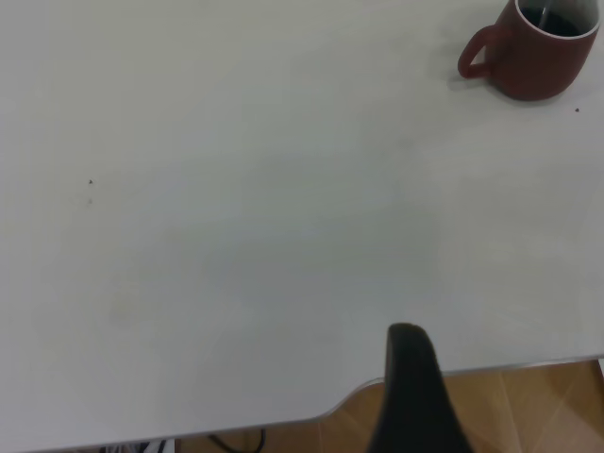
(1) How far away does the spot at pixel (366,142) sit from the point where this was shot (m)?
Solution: 0.569 metres from the camera.
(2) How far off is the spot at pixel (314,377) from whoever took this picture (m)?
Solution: That's 0.470 metres.
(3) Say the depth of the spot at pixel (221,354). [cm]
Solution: Maybe 47.8 centimetres.
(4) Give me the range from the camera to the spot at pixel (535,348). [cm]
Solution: About 47.9 centimetres.
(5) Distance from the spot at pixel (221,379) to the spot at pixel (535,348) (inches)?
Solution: roughly 10.2 inches
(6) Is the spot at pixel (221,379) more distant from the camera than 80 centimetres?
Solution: Nope.
